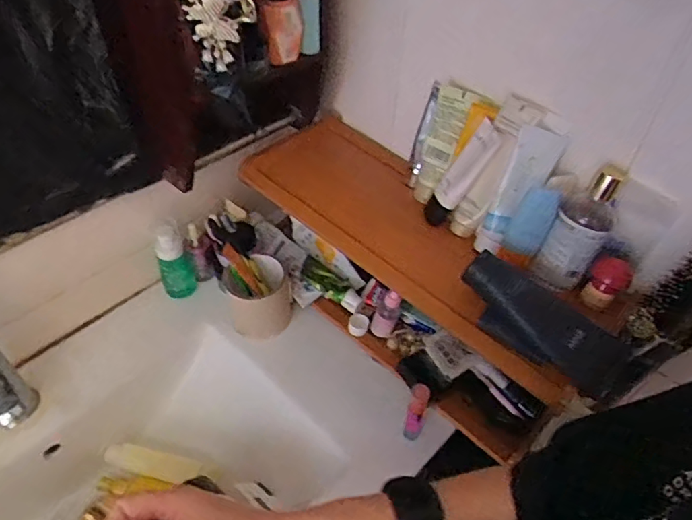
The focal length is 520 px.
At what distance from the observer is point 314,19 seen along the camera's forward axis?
609mm

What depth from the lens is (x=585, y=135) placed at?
22.14 inches

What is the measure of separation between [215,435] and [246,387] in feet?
0.26

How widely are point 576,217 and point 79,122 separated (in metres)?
0.53

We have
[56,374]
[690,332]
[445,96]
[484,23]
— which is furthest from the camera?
[56,374]

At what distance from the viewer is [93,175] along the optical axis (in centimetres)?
59.9

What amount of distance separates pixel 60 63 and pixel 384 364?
0.51 meters

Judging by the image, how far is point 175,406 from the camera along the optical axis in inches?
28.48

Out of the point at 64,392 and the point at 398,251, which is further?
the point at 64,392

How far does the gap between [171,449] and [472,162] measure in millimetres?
554

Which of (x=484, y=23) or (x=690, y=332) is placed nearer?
(x=690, y=332)

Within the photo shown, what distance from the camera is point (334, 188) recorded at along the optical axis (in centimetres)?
68.2

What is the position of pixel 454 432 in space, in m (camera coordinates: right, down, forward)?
(0.134, 0.212, 0.640)

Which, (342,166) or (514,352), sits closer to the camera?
(514,352)

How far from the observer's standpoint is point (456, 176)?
2.002 ft

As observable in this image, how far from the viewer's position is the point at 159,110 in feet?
1.90

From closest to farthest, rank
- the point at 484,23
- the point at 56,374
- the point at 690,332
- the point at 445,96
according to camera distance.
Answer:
the point at 690,332 < the point at 484,23 < the point at 445,96 < the point at 56,374

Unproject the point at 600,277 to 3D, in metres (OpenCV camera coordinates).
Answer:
(0.270, 0.018, 0.553)

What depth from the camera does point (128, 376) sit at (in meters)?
0.71

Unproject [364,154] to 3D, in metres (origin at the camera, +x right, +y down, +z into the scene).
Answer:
(0.027, -0.151, 0.745)

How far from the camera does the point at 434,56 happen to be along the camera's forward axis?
65.5cm

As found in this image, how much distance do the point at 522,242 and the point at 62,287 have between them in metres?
0.59

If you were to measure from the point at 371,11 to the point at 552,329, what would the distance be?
18.18 inches
